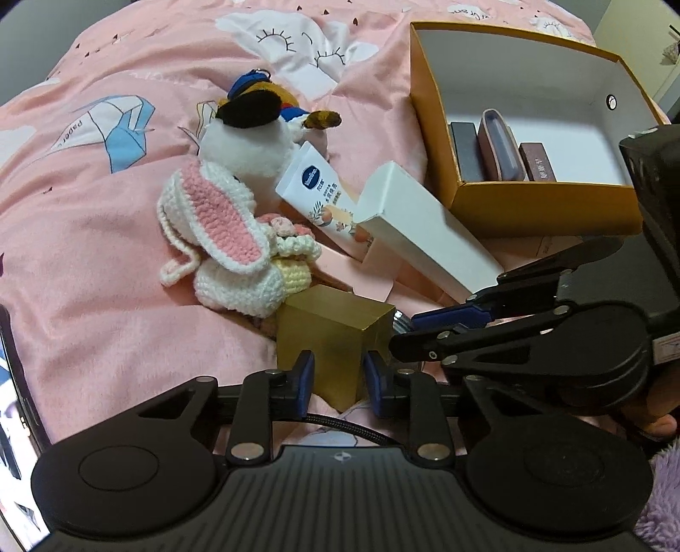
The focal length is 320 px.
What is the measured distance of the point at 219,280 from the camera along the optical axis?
16.5 cm

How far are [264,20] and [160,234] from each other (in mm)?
354

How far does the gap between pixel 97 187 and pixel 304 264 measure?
0.502 ft

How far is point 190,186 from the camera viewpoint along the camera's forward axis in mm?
149

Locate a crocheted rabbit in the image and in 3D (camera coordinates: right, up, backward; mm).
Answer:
[229, 237], at (-57, 24, -154)

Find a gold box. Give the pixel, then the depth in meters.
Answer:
[335, 335], 0.161 meters

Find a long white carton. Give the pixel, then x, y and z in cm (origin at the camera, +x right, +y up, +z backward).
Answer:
[425, 237], at (5.7, 3.2, -21.4)

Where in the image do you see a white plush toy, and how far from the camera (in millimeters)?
(250, 143), 192 millimeters

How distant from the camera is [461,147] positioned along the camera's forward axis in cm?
24.8

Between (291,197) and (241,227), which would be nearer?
(241,227)

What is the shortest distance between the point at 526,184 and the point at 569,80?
0.285 metres

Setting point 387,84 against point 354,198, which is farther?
point 387,84

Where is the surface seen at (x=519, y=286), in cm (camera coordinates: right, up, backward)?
(9.9, -0.1, -15.9)

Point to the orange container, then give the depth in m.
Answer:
(548, 207), 0.223 m

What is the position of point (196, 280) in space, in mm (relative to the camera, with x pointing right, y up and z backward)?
(-84, 2, -169)

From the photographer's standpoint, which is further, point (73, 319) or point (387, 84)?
point (387, 84)

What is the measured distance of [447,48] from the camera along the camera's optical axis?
10.80 inches

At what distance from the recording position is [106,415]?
98 millimetres

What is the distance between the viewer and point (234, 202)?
0.509 feet

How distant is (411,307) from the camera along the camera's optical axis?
24.2cm

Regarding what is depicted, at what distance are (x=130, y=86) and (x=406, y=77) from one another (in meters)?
0.327

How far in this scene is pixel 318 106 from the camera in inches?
12.61

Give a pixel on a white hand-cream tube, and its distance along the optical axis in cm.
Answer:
(322, 190), 23.4 cm
